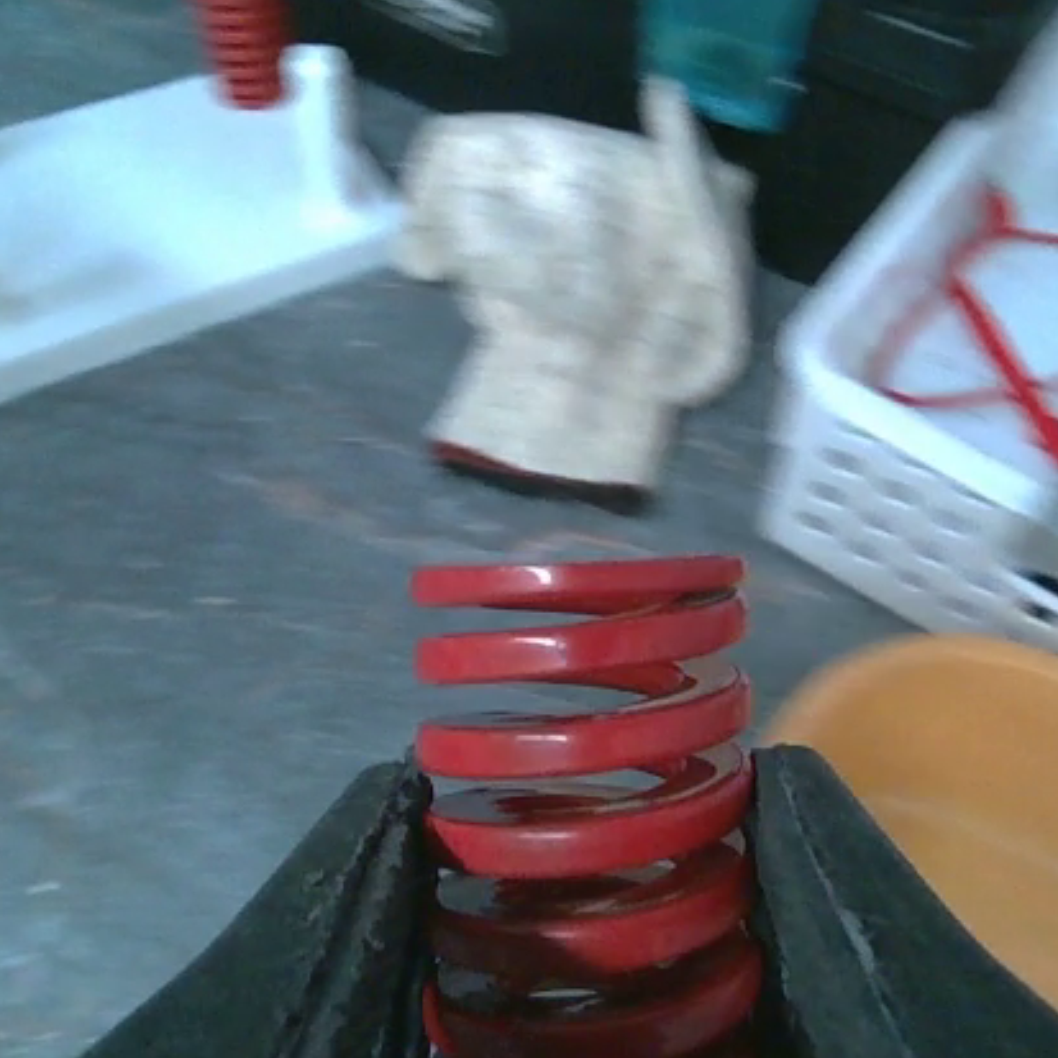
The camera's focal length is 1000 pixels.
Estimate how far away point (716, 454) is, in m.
0.31
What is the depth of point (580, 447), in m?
0.29
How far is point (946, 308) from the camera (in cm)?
34.9
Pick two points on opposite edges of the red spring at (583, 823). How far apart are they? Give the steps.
Real size ≈ 2.7 cm
Opposite edges: (425, 828), (743, 818)
Size in the image = √((743 - 425)² + (828 - 818)²) = 318 px
